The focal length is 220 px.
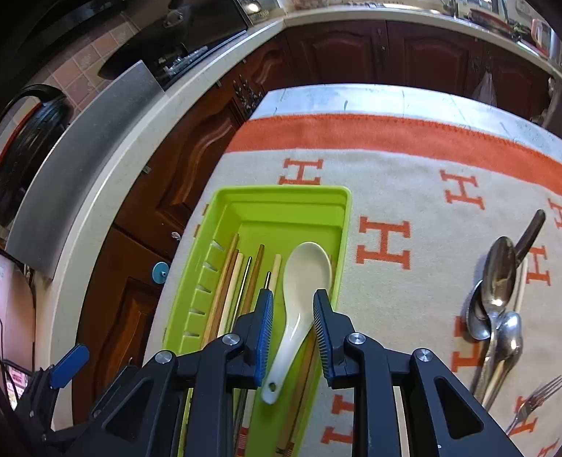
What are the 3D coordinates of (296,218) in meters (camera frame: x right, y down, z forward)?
(0.013, -0.009, 0.196)

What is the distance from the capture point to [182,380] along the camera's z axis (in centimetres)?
6.2

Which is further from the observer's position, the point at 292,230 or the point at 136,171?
the point at 136,171

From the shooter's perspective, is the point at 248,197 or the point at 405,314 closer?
the point at 405,314

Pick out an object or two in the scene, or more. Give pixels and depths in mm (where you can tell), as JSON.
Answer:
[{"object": "lime green tray", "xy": [282, 196], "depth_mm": 181}, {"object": "white ceramic spoon", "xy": [308, 266], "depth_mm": 162}, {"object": "cloth", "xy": [391, 174], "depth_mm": 202}, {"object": "fork", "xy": [534, 401]}, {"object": "dark-handled utensil", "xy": [532, 229]}]

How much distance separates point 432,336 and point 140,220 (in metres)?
0.369

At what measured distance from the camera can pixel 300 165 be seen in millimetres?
243

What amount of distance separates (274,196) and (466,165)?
0.215 m

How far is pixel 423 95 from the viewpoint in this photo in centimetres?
26.2

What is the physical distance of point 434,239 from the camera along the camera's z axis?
158 mm

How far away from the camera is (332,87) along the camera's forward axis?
1.075ft

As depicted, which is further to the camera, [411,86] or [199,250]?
[411,86]

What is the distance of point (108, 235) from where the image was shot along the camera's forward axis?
0.767ft

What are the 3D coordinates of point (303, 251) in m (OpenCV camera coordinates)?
(0.017, 0.017, 0.166)

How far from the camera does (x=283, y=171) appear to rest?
24.6 centimetres

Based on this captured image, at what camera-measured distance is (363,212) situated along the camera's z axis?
0.629ft

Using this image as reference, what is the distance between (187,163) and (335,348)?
1.252ft

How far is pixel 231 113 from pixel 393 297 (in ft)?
1.545
